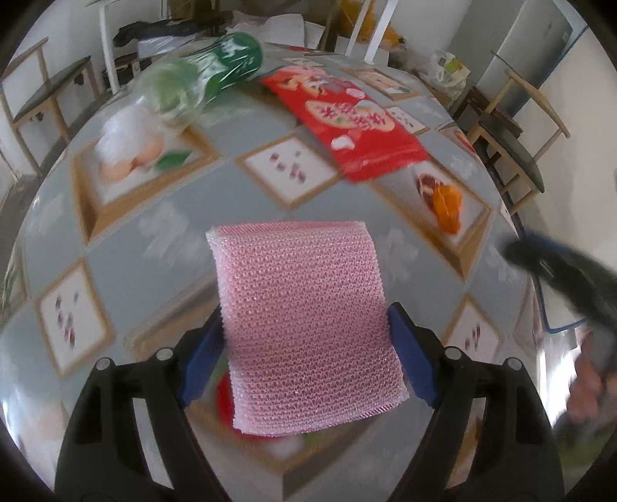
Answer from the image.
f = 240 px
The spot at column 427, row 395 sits 6 centimetres from the camera.
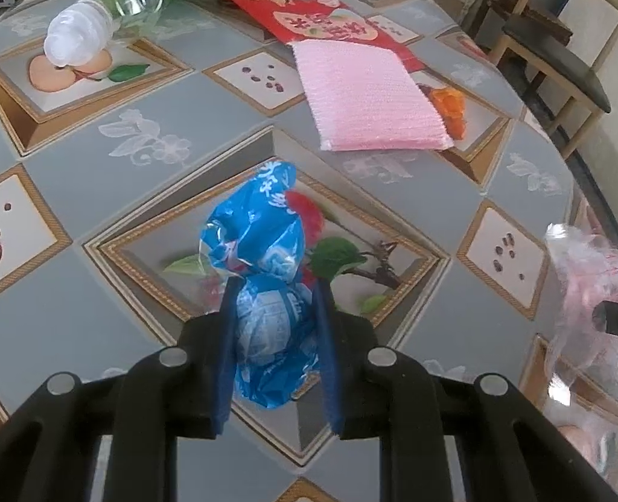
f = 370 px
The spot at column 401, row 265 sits 19 centimetres from the camera.
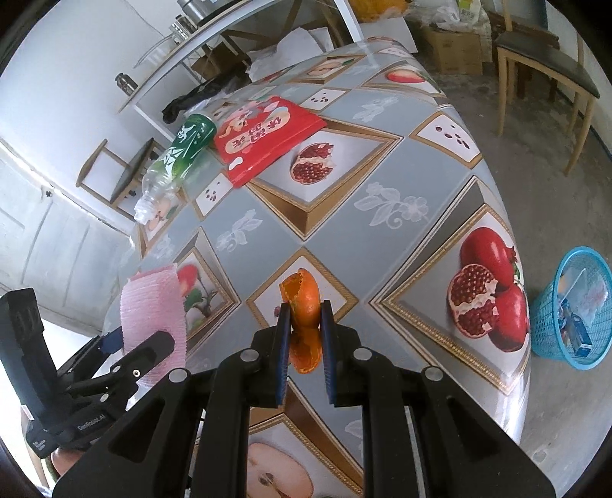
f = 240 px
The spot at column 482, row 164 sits 15 centimetres from the camera.
